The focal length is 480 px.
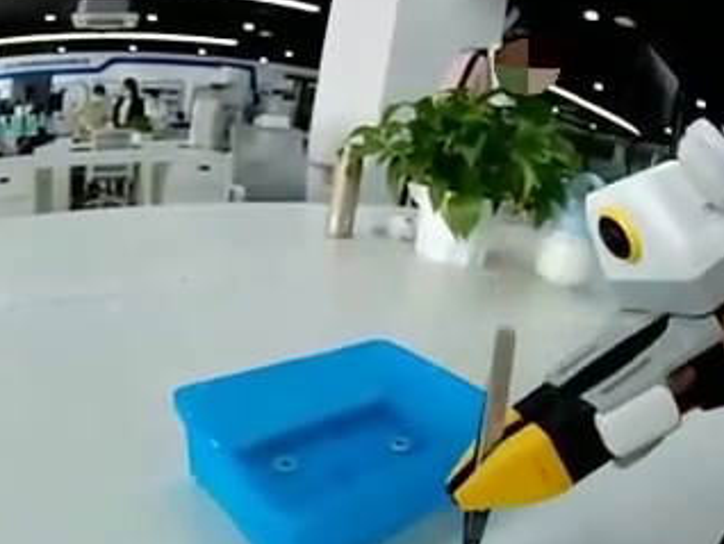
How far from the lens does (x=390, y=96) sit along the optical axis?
296.8 centimetres

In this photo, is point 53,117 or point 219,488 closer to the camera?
point 219,488

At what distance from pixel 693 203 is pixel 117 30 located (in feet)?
18.84

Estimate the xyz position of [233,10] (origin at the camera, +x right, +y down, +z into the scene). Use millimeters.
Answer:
(-1411, -2894, 4556)

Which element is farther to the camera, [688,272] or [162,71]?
[162,71]

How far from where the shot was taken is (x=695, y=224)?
16.4 centimetres

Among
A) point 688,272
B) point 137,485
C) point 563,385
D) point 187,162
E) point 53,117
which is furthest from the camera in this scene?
point 53,117

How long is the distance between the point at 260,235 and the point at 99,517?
68.2 centimetres

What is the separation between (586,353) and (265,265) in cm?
52.9

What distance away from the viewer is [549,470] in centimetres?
16.7

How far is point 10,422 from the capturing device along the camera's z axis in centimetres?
26.4

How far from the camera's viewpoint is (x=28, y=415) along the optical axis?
0.906 ft

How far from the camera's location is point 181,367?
0.38 meters

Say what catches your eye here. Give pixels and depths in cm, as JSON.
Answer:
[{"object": "blue container", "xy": [315, 526], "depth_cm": 17.7}]

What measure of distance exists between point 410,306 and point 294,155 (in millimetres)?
2477

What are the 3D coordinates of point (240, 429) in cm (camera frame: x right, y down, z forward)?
(-7.6, 9.4, 27.6)

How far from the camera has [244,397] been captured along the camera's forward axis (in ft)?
0.90

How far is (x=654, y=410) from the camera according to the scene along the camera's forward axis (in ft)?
0.50
